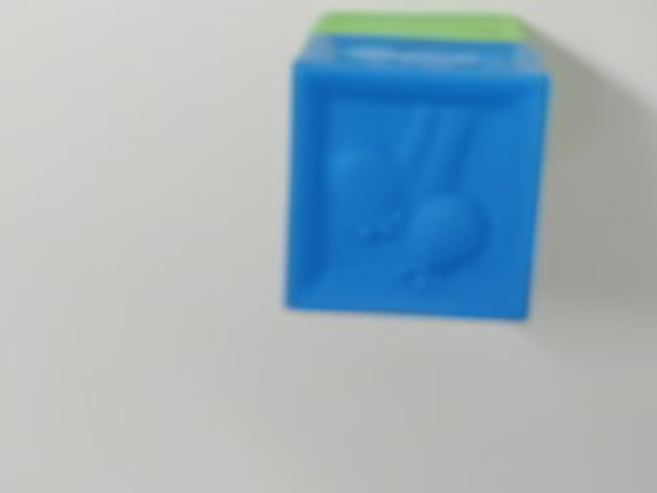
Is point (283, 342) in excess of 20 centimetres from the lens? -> Yes.
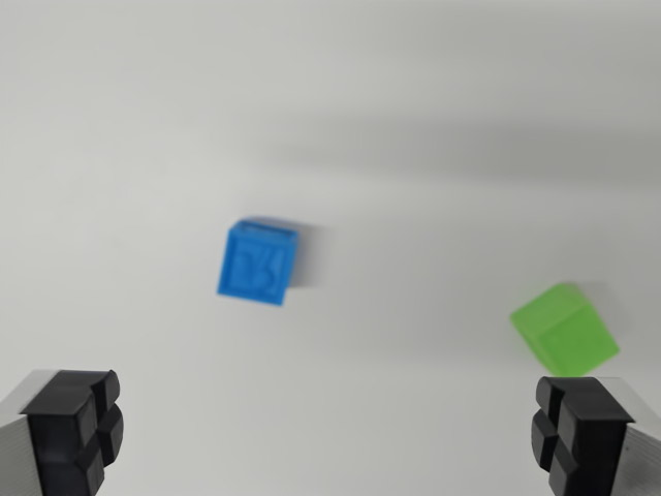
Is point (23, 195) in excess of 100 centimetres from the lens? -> No.
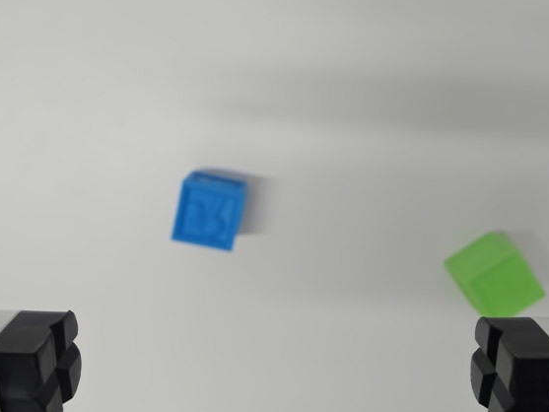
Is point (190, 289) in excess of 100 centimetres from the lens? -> No.
